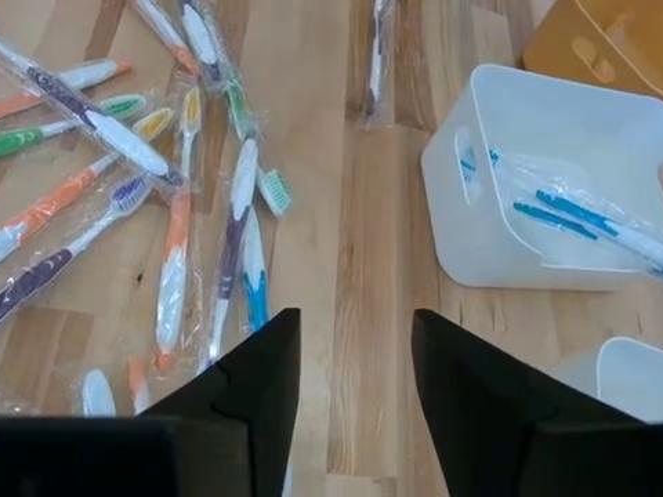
Query: Need to move the gripper away from the plastic-wrapped toothbrush at (104, 126) — which way sideways should it go? Answer in JSON.
Result: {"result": "right"}
Query: In the photo, is the plastic-wrapped toothbrush at (104, 126) right or left of the white bin at (531, 115)? Answer in JSON.
Result: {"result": "left"}
Query: Should the gripper move up or down in the image if it needs to get closer to the white bin at (531, 115)? Answer in JSON.
Result: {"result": "up"}
